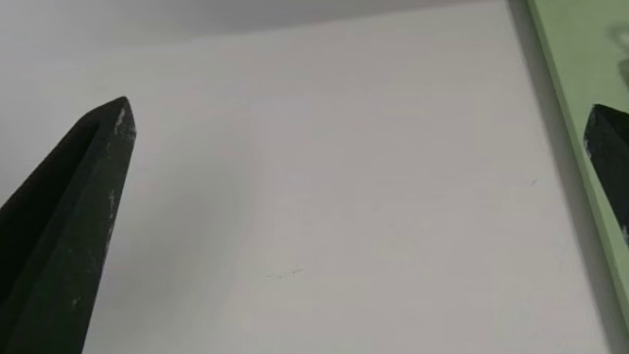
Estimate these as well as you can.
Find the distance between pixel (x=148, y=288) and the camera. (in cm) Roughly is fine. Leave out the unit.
29

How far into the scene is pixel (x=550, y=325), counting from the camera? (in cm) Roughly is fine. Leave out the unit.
29

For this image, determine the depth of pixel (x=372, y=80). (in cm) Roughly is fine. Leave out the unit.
32

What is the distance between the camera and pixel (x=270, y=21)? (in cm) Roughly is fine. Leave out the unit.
33

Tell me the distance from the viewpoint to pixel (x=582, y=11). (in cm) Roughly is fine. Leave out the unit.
33

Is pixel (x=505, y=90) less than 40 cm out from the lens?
yes

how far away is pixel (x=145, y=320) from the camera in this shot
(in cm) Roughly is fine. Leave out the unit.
28

